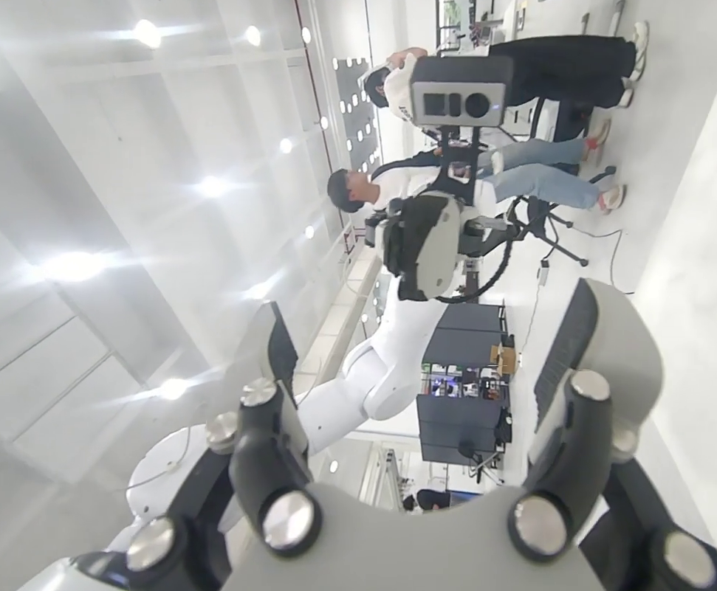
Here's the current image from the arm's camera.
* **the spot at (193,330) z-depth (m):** 4.95
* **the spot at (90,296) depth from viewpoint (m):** 4.36
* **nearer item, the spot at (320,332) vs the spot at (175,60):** spot at (175,60)
